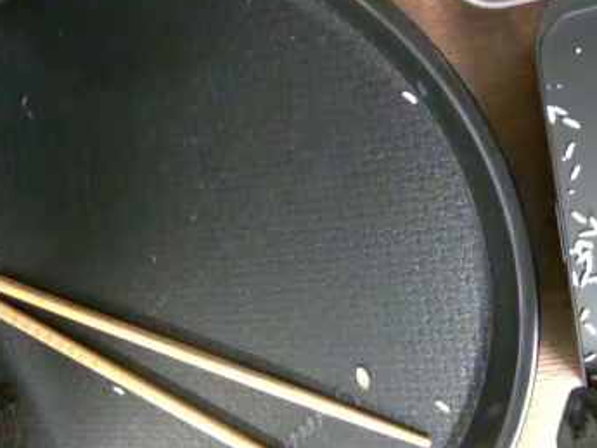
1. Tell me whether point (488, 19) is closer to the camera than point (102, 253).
Yes.
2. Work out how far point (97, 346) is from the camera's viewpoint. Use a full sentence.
From the viewpoint of this photo, point (97, 346) is 29.7 centimetres away.
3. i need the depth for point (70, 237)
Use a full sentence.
Point (70, 237) appears at a camera distance of 28.7 centimetres.
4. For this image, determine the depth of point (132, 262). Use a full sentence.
The depth at point (132, 262) is 28.2 centimetres.
